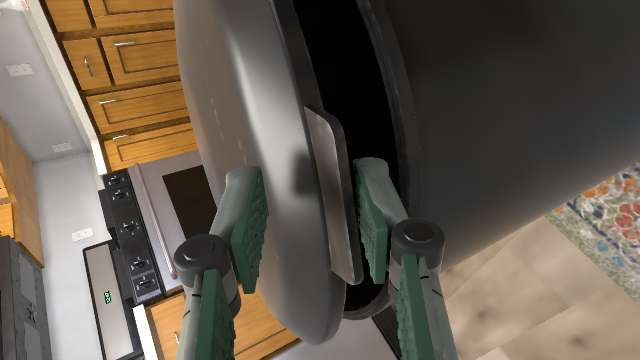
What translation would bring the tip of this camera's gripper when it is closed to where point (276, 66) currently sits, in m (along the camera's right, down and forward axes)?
(-0.014, -0.056, 0.007)

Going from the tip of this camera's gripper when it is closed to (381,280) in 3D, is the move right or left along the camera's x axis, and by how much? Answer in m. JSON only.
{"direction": "right", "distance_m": 0.024}

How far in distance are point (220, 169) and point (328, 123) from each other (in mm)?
114

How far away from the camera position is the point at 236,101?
165 mm

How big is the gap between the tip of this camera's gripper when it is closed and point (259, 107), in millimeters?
50

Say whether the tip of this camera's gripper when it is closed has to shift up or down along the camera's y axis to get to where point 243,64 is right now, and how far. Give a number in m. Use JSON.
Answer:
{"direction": "up", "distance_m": 0.060}

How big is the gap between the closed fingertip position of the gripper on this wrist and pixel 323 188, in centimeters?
1.2

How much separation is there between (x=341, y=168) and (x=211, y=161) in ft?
0.432

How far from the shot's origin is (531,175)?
0.759 feet

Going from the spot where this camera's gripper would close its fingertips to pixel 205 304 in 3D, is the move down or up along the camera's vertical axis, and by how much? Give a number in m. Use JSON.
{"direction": "down", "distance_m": 0.019}

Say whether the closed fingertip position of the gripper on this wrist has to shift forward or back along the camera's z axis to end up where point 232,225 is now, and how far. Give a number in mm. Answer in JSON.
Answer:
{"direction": "back", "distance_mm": 25}

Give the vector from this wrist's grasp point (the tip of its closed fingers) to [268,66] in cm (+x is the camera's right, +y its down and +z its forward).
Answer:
(-1.7, -5.7, 0.9)

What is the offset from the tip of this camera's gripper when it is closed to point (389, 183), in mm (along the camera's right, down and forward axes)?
(29, -9, -10)

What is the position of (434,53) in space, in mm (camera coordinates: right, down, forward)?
(55, -61, 172)

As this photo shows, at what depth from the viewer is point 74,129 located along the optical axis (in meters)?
2.530

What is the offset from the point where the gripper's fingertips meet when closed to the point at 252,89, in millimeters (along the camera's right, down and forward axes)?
(-25, -49, 16)

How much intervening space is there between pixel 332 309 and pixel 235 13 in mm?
147

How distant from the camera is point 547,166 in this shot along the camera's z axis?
0.781 ft

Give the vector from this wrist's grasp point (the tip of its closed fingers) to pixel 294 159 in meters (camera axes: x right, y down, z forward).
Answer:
(-0.007, -0.019, 0.013)

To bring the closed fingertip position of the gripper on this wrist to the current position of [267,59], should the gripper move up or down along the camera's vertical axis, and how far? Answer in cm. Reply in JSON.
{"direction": "up", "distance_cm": 6.0}
